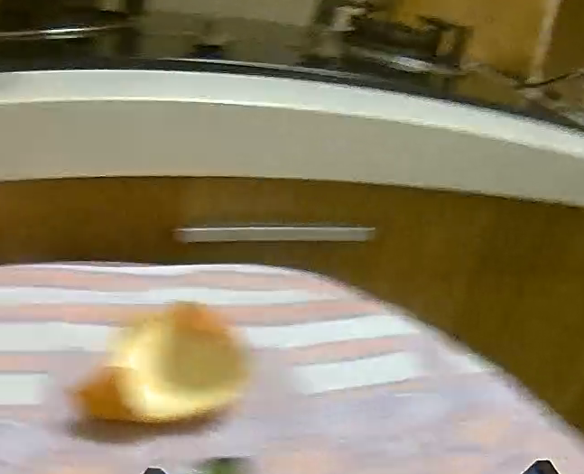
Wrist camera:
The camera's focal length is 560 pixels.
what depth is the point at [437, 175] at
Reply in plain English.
41.3 centimetres or so.
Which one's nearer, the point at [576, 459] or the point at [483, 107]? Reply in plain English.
The point at [576, 459].
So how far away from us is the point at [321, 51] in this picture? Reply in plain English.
Roughly 47.7 centimetres from the viewpoint.
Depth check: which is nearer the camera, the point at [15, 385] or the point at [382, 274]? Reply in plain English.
It's the point at [15, 385].
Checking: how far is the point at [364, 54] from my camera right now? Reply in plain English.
About 60.2 centimetres.
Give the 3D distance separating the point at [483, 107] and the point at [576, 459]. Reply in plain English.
The distance is about 33.9 centimetres.
